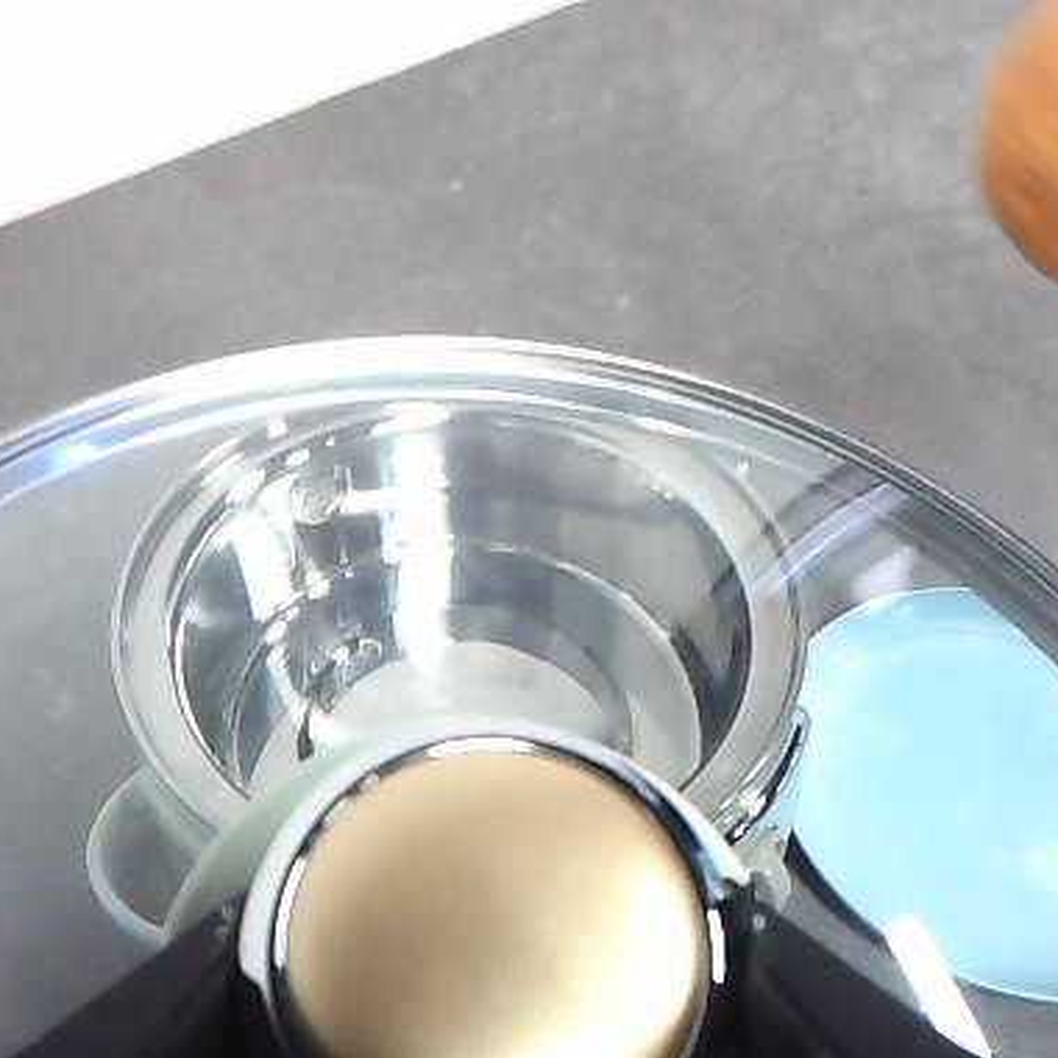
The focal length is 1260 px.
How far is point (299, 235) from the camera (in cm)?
76.7
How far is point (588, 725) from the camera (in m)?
0.20
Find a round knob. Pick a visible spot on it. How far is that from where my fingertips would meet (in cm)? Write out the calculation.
Where the fingertips would meet: pixel (487, 925), depth: about 13.3 cm
Round knob: pixel (496, 959), depth: about 10.5 cm
Forward = object depth - fingertip depth = 10.5 - 13.3 = -2.8 cm
Right of the fingertips: about 0.1 cm
Down from the fingertips: about -0.3 cm
Total distance = sqrt(forward^2 + right^2 + down^2) = sqrt((-2.8)^2 + 0.1^2 + (-0.3)^2) = 2.8 cm
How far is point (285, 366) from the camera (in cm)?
19.5
